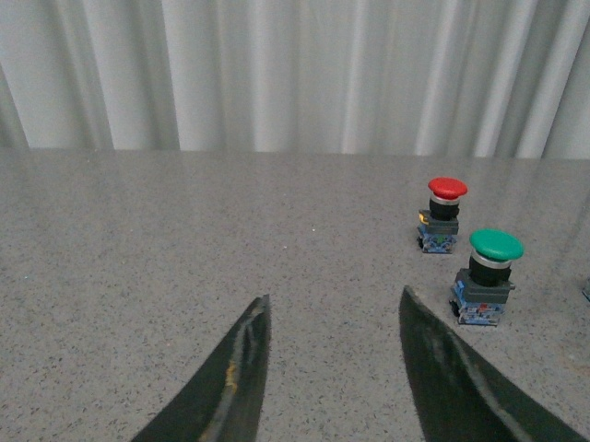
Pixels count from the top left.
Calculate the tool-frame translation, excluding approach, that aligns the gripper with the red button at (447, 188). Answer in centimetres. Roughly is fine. right: 14 centimetres and down: 8 centimetres
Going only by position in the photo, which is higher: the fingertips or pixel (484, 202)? pixel (484, 202)
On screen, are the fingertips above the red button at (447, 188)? no
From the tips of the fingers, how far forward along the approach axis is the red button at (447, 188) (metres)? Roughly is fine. 0.25 metres
